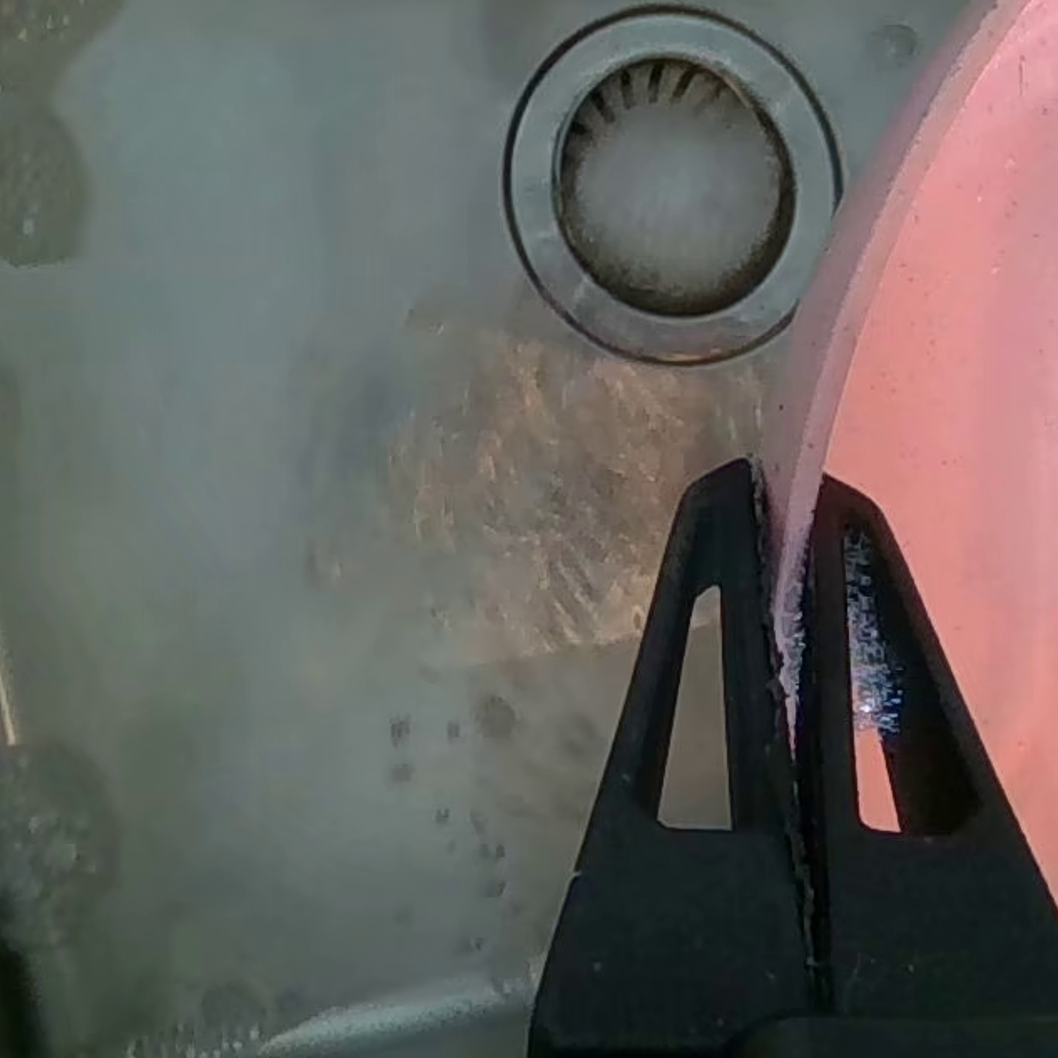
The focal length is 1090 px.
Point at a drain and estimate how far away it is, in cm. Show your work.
Location: (672, 184)
Edges: (595, 341), (739, 28)
Span in pixels = sqrt((739 - 595)^2 + (341 - 28)^2) = 345 px
True span: about 11.6 cm
Distance from the camera = focal length * true span / span in pixels = 1090 * 11.6 / 345 = 36.6 cm
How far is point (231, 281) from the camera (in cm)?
32.9
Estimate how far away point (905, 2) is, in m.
0.381
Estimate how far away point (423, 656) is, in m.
0.359
